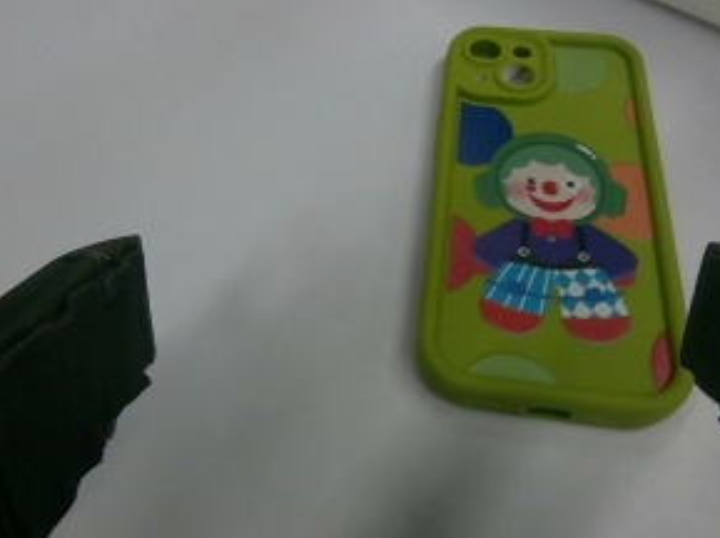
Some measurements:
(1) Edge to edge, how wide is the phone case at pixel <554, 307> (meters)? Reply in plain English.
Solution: The physical width of the phone case at pixel <554, 307> comes out to 0.075 meters.
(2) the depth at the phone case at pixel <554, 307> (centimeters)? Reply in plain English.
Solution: The phone case at pixel <554, 307> appears at a camera distance of 15.7 centimeters.
